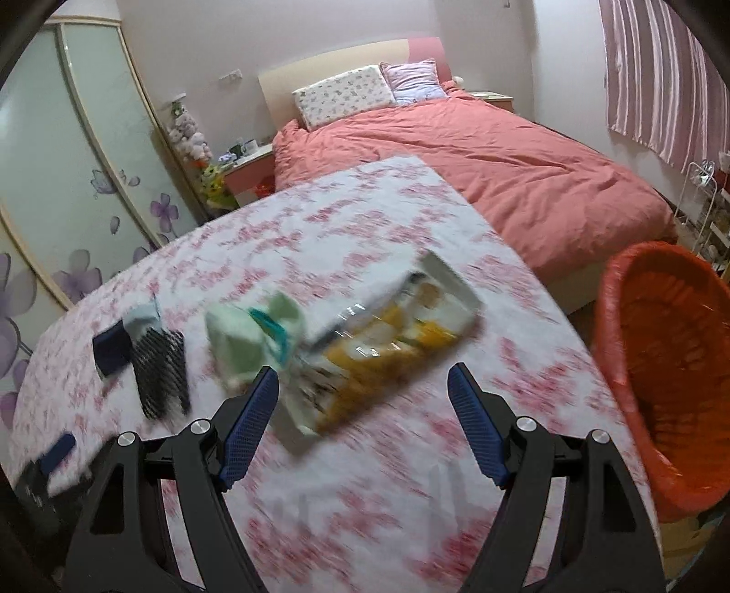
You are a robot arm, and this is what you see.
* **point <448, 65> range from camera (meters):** 1.65
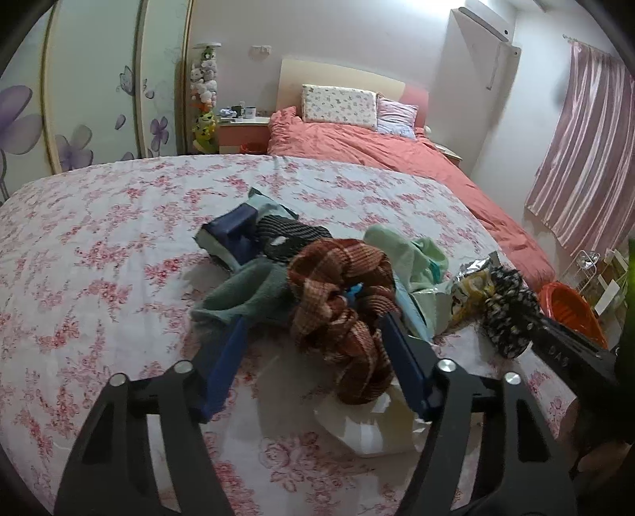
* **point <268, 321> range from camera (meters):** 0.15
